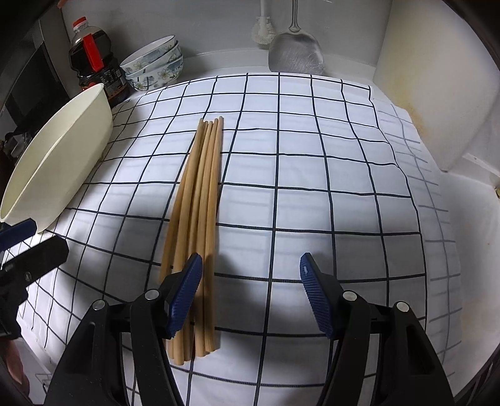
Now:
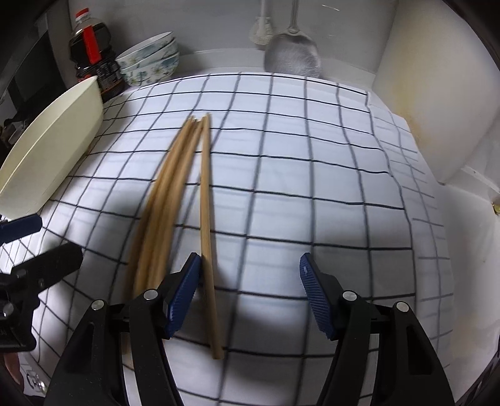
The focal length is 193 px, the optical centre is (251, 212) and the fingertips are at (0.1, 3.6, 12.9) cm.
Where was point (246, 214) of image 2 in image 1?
[271, 208]
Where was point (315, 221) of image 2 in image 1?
[332, 212]
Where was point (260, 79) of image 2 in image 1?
[268, 79]
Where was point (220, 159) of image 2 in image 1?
[239, 159]
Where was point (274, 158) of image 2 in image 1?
[290, 156]
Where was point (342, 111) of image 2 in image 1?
[348, 107]
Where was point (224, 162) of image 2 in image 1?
[244, 161]
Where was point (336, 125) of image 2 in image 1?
[344, 121]
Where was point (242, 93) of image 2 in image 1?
[252, 94]
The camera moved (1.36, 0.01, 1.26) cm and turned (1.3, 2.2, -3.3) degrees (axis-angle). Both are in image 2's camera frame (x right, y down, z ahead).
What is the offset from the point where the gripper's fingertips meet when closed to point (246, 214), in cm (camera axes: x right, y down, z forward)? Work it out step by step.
In image 1: (271, 208)
Lens distortion: small
With the camera's turn undone = (271, 208) rotated by (-1.3, -2.2, 3.3) degrees = (264, 213)
Parallax in x = 264 − 246 = 18 px
Pixels from centre = 264 − 251 = 13 px
Depth = (focal length × move right − pixels from centre × move ahead) ÷ parallax = (193 × 1.36 − 13 × 1.26) ÷ 18 = (262.48 − 16.38) ÷ 18 = 246.1 ÷ 18 = 13.7 cm
Right of the camera = (x − centre x) × depth ÷ focal length = (246 − 251) × 13.7 ÷ 193 = -0.4 cm
Down from the camera = (y − centre y) × depth ÷ focal length = (214 − 212) × 13.7 ÷ 193 = 0.1 cm
Offset = (right, down, depth) − fingertips = (-0.4, 0.1, 13.7) − (0.1, 3.6, 12.9) = (-0.5, -3.5, 0.8) cm
Between the fingers? no
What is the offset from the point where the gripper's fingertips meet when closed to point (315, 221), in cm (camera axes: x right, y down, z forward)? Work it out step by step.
In image 1: (332, 212)
Lens distortion: small
With the camera's turn undone = (332, 212) rotated by (-1.3, -2.2, 3.3) degrees = (323, 221)
Parallax in x = 323 − 315 = 8 px, too small to triangulate
Depth by eye ≈ 13.8 cm
Right of the camera ≈ 4.8 cm
Down from the camera ≈ 0.7 cm
Offset = (right, down, depth) − fingertips = (4.8, 0.7, 13.8) − (0.1, 3.6, 12.9) = (4.7, -2.9, 0.9) cm
Between the fingers? no
